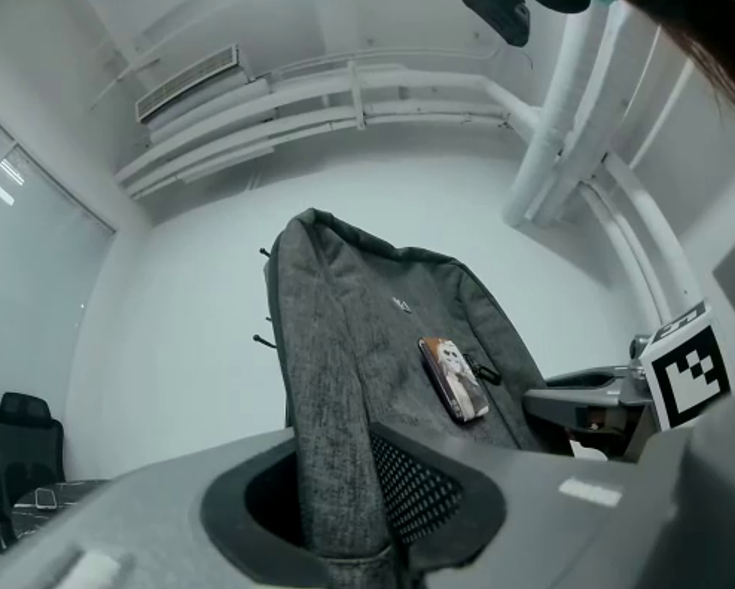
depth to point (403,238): 116.1 centimeters
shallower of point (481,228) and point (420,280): point (420,280)
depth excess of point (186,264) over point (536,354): 45.2 centimeters
